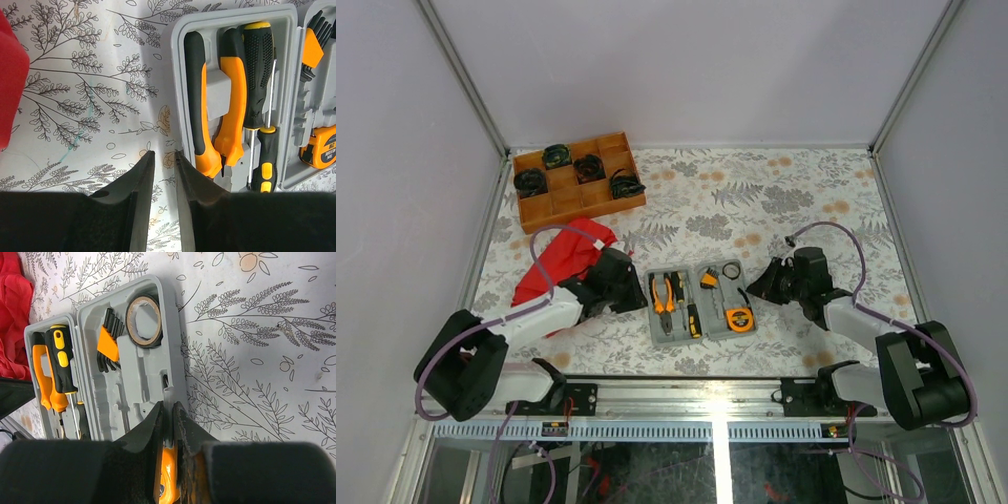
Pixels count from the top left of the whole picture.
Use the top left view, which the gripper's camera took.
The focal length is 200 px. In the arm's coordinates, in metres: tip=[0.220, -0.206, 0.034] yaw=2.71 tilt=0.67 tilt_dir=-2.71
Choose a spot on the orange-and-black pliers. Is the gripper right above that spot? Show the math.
Orange-and-black pliers: pixel (231, 105)
Going straight down, the gripper lands at: (151, 141)
Gap right in the image ≈ 0.054 m
Gap up in the image ≈ 0.030 m
Image right, in the arm's axes = (cos(yaw), sin(yaw)) = (cos(2.71), sin(2.71)) = (-0.908, 0.418)
Image up, in the arm's axes = (-sin(yaw), cos(yaw)) = (-0.418, -0.908)
Move = gap right × image right + gap up × image up = 0.054 × (-0.908, 0.418) + 0.030 × (-0.418, -0.908) = (-0.062, -0.005) m
New position = tip + move = (0.220, -0.206) + (-0.062, -0.005) = (0.158, -0.211) m
Length of the move = √((-0.062)² + (-0.005)²) = 0.062 m
Lined up (within 0.02 m)? 0.062 ≥ 0.02, so no
